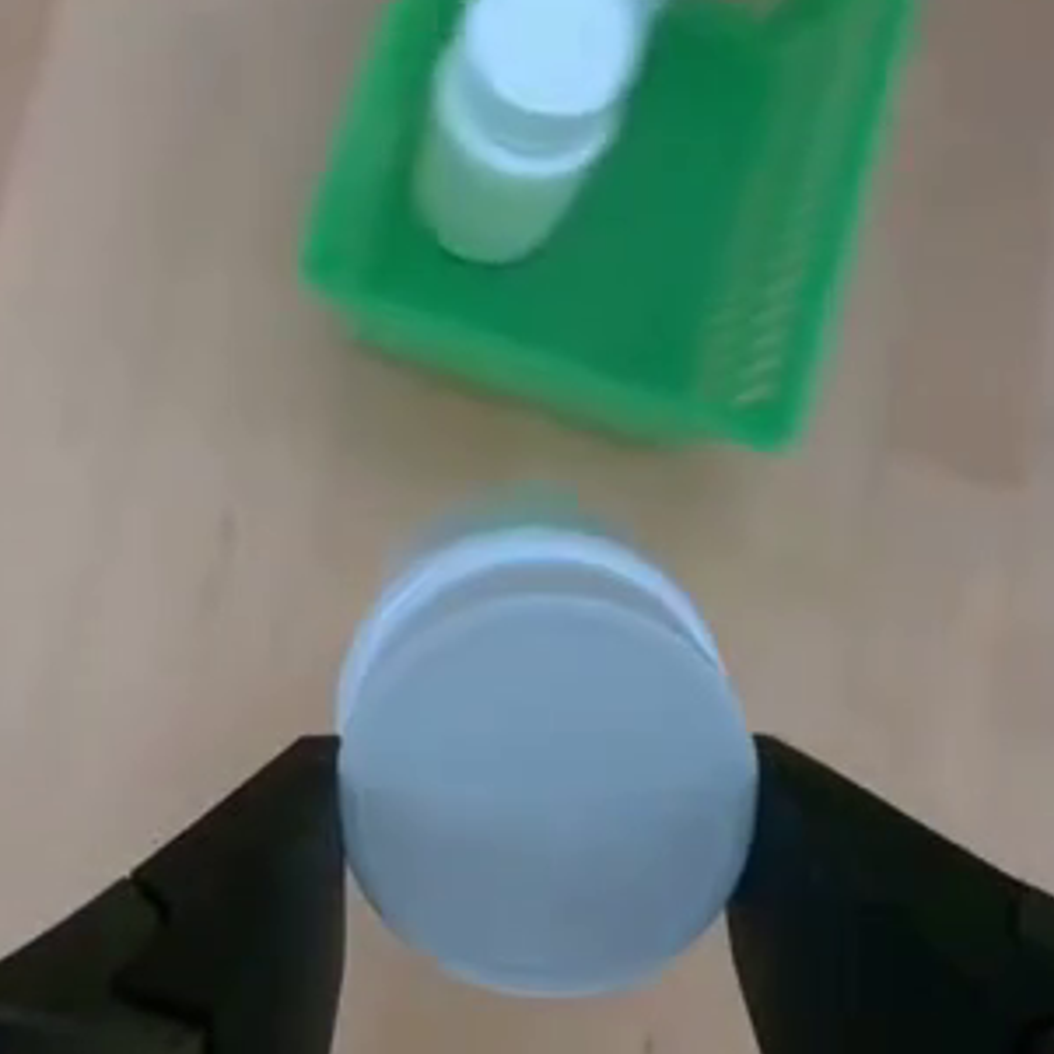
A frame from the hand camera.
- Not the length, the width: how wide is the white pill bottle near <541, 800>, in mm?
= 33
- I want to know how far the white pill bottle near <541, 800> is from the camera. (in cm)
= 9.1
